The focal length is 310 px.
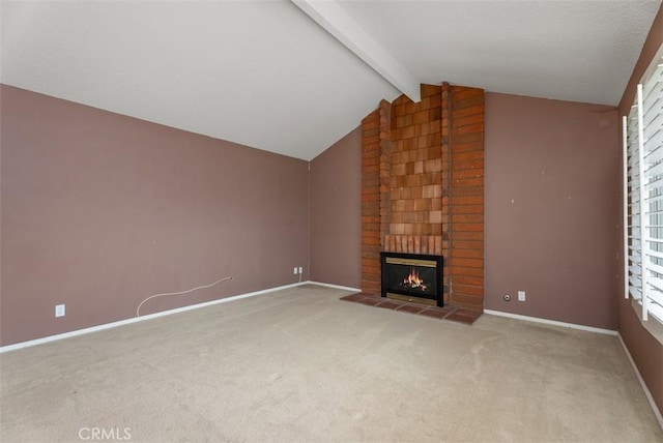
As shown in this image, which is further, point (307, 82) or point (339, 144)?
point (339, 144)

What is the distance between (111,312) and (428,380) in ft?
10.9

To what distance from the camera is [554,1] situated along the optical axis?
1.99 m

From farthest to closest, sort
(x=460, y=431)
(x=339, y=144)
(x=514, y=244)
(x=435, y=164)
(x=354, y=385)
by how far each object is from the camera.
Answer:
(x=339, y=144) → (x=435, y=164) → (x=514, y=244) → (x=354, y=385) → (x=460, y=431)

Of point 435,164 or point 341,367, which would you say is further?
point 435,164

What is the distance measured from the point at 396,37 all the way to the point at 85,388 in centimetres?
386

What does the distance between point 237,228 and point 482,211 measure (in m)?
3.44

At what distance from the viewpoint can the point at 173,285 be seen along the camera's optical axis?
13.1ft

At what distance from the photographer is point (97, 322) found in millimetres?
3332

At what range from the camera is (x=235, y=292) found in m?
4.71

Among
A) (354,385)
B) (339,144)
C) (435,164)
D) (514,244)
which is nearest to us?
(354,385)

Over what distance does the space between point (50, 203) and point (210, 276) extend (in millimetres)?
1953

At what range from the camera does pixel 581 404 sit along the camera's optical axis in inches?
77.2

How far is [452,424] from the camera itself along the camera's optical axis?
1757mm

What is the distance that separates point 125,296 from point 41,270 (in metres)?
0.81

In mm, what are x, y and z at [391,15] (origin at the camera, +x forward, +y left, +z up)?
(2689, -511, 1772)

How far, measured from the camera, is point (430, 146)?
4531 millimetres

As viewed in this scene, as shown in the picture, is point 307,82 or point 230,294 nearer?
point 307,82

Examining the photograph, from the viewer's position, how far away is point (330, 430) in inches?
67.7

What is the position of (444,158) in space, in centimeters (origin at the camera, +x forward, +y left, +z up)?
(424, -153, 85)

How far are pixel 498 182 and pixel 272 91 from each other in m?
3.02

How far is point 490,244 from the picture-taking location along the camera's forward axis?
13.0ft

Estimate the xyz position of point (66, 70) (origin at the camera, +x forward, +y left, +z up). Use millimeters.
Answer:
(2781, 2346, 1336)
